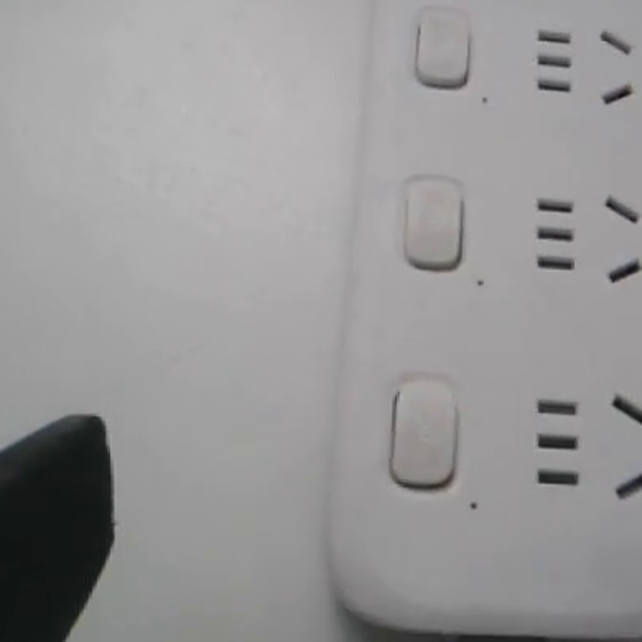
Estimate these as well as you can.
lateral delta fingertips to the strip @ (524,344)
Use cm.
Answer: Right 1.5 centimetres
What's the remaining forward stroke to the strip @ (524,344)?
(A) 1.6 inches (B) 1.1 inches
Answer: (A) 1.6 inches
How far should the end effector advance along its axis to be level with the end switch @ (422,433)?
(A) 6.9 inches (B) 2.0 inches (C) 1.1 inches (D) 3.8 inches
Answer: (C) 1.1 inches
